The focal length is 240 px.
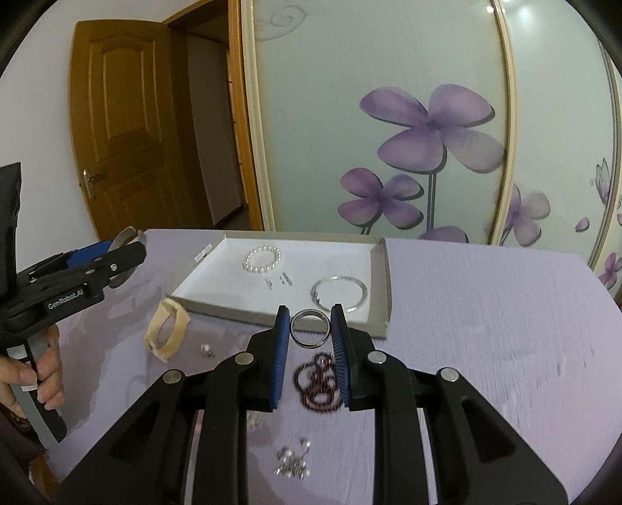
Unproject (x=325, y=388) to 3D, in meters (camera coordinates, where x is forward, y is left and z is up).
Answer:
(0.195, -0.014, -0.125)

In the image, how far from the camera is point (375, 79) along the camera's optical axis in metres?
0.533

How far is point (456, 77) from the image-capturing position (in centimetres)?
45.4

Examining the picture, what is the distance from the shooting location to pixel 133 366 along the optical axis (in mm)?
208

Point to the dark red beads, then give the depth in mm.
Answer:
(317,385), 200 mm

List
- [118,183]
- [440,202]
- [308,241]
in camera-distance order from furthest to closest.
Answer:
[118,183], [440,202], [308,241]

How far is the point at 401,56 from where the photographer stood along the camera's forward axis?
470mm

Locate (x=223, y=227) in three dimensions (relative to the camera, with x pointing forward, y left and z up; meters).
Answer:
(2.367, 0.898, 0.259)

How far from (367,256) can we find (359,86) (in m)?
0.512

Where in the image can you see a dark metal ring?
(310, 327)

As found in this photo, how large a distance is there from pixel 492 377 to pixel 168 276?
49.0cm

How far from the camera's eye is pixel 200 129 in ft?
5.685

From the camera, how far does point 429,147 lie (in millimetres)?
598

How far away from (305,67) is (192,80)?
159.3 centimetres

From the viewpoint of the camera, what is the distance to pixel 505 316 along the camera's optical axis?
0.231m

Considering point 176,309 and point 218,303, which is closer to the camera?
point 176,309

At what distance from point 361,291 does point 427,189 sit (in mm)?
525

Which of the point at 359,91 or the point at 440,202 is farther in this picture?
the point at 440,202

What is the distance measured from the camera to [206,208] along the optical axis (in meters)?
1.896
